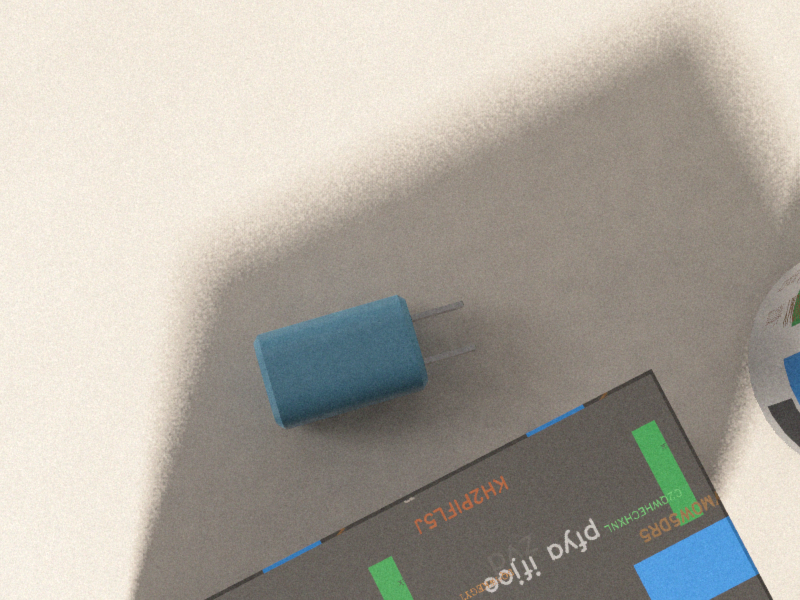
point (404, 487) range from camera: 64 cm
sensor-to-charger at (345, 360) distance: 61 cm
measured distance point (448, 34) to point (645, 397): 25 cm
further back: point (264, 365) or point (645, 397): point (264, 365)
point (209, 373) depth value: 64 cm
point (696, 428) depth estimate: 64 cm
sensor-to-point (448, 34) distance: 65 cm
estimated depth of point (675, 425): 42 cm
